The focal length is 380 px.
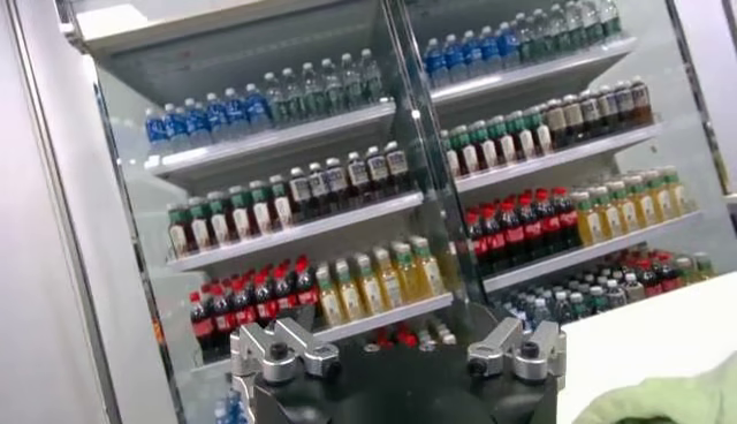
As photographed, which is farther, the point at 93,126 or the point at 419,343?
the point at 93,126

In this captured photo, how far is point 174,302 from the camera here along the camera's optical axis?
49.47 inches

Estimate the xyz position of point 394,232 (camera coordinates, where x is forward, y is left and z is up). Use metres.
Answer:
(1.552, -0.104, -0.056)

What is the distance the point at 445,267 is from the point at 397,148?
0.448m

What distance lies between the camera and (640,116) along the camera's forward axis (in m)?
1.436

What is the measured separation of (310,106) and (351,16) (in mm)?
345

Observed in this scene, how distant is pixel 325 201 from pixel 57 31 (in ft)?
5.543

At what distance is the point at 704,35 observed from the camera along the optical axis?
205.5 centimetres

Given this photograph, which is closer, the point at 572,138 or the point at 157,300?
the point at 157,300

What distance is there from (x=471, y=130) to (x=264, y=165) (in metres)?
0.833

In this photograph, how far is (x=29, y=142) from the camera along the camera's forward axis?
1794 millimetres

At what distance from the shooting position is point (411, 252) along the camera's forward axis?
1.357m

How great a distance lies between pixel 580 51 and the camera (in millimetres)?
1460

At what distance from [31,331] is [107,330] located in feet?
1.106

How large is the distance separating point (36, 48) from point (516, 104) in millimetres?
2261

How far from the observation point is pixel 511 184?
161.9cm

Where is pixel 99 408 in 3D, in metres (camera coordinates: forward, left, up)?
(1.782, 1.275, -0.898)

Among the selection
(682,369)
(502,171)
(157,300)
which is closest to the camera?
(682,369)

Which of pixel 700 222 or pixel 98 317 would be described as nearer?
pixel 700 222

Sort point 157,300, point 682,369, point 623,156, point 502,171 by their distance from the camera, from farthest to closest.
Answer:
point 623,156, point 502,171, point 157,300, point 682,369

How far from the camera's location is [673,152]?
56.11 inches

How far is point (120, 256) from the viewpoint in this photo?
1796 millimetres

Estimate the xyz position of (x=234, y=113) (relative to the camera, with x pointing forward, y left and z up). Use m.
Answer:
(1.398, 0.497, 0.386)
